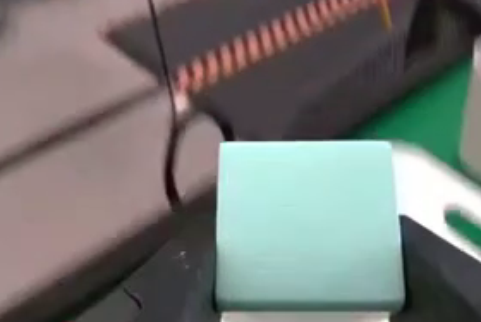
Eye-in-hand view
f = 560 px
Measured side to side, is the pale mint block larger than 6.5cm?

no

the depth at the pale mint block?

about 9cm

